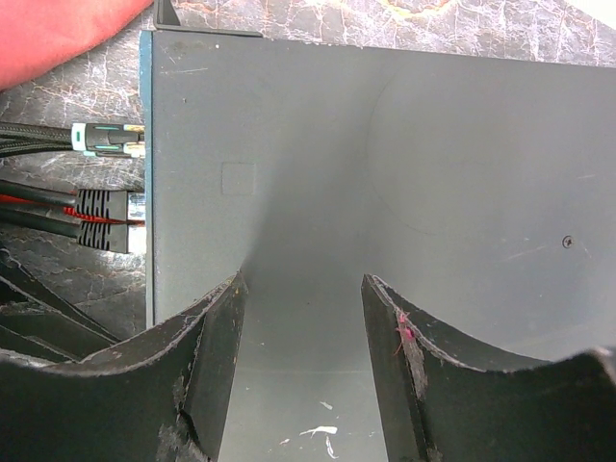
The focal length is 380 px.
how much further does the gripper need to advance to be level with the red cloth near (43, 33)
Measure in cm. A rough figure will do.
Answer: Around 10 centimeters
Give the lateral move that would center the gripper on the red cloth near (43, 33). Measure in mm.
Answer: Left by 115 millimeters
